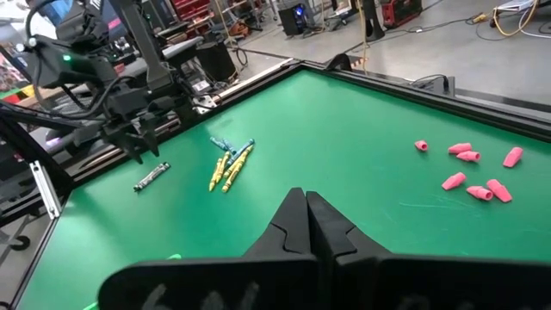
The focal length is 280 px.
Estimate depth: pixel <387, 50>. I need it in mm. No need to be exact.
3165 millimetres.

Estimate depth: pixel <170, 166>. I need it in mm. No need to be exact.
636 millimetres.

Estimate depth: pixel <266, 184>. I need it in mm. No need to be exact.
453 millimetres.

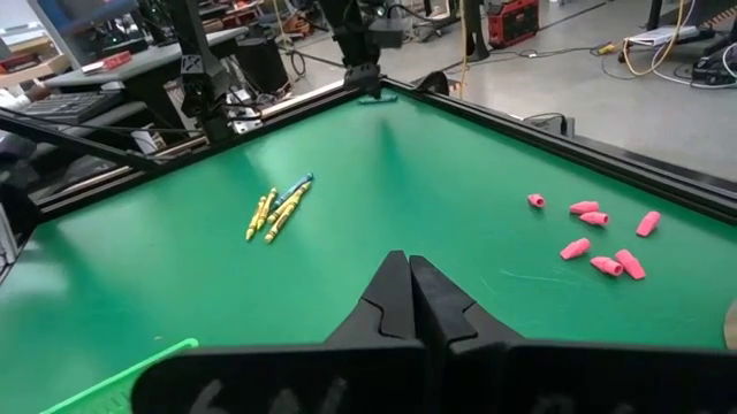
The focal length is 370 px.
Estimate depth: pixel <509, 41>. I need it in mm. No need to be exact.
3763 millimetres.

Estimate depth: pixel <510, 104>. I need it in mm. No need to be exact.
2706 millimetres.

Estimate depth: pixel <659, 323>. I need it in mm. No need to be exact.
269 millimetres.

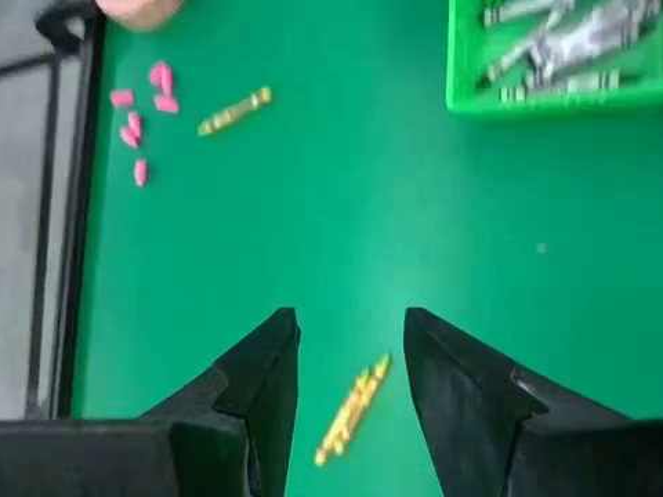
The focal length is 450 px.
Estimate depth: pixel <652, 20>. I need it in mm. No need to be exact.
329 millimetres.

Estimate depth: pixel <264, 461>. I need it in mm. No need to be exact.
68 millimetres.

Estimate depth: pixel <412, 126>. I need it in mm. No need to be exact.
394 millimetres.

